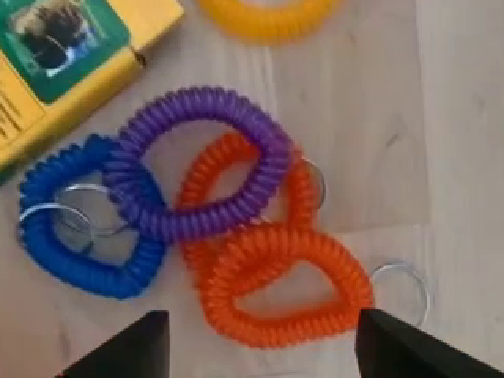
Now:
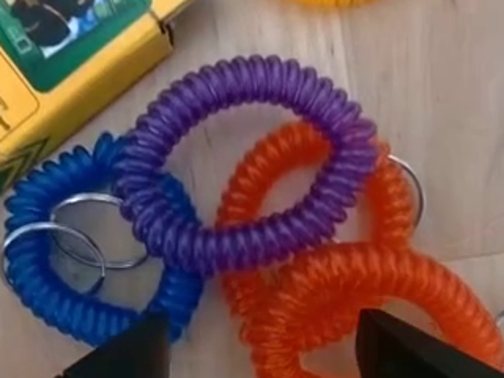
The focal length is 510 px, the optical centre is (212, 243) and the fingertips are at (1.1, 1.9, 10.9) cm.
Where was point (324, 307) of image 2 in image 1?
[251, 267]
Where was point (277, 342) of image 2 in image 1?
[219, 290]
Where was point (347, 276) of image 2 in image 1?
[267, 247]
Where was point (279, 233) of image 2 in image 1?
[220, 216]
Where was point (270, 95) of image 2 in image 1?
[216, 115]
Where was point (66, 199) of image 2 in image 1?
[66, 186]
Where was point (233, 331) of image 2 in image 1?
[187, 280]
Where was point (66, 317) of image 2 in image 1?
[66, 271]
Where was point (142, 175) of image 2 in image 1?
[124, 172]
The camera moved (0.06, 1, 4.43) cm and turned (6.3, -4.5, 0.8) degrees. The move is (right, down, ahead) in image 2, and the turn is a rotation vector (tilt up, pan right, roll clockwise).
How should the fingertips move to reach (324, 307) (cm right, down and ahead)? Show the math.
In image 1: (251, 267)
Lens distortion: small
With the camera's turn undone = (251, 267) rotated by (-6.3, 4.5, -0.8) degrees = (293, 323)
Parallax in x = 293 - 324 = -31 px
Pixels from centre = 293 - 212 = 81 px
Depth = (focal length * move right - pixels from centre * move ahead) / parallax = (510 * 0.06 - 81 * 4.43) / (-31) = (30.6 - 358.83) / (-31) = -328.23 / (-31) = 10.6 cm
Right of the camera = (x - centre x) * depth / focal length = (324 - 212) * 10.6 / 510 = 2.3 cm
Down from the camera = (y - centre y) * depth / focal length = (307 - 243) * 10.6 / 510 = 1.3 cm
From the fingertips = (right, down, depth) - fingertips = (2.3, 1.3, 10.6) - (1.1, 1.9, 10.9) = (1.2, -0.6, -0.3) cm
Between the fingers? yes
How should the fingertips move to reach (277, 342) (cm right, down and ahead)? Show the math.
In image 1: (219, 290)
Lens distortion: small
With the camera's turn undone = (219, 290) rotated by (-6.3, 4.5, -0.8) degrees = (261, 347)
Parallax in x = 261 - 277 = -16 px
Pixels from centre = 261 - 212 = 49 px
Depth = (focal length * move right - pixels from centre * move ahead) / parallax = (510 * 0.06 - 49 * 4.43) / (-16) = (30.6 - 217.07) / (-16) = -186.47 / (-16) = 11.7 cm
Right of the camera = (x - centre x) * depth / focal length = (277 - 212) * 11.7 / 510 = 1.5 cm
Down from the camera = (y - centre y) * depth / focal length = (342 - 243) * 11.7 / 510 = 2.3 cm
From the fingertips = (right, down, depth) - fingertips = (1.5, 2.3, 11.7) - (1.1, 1.9, 10.9) = (0.4, 0.4, 0.8) cm
Between the fingers? yes
